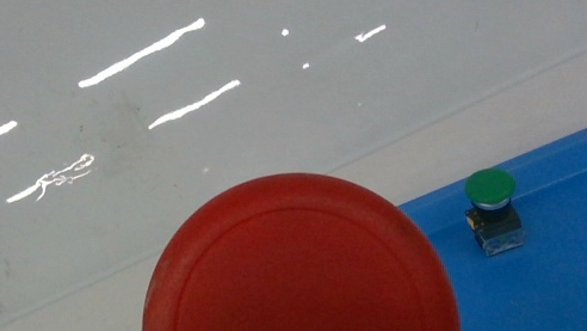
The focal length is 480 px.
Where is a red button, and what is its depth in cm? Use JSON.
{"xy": [301, 319], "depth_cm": 6.2}
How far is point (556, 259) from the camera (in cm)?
39.8
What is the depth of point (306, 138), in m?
0.61
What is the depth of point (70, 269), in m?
0.66
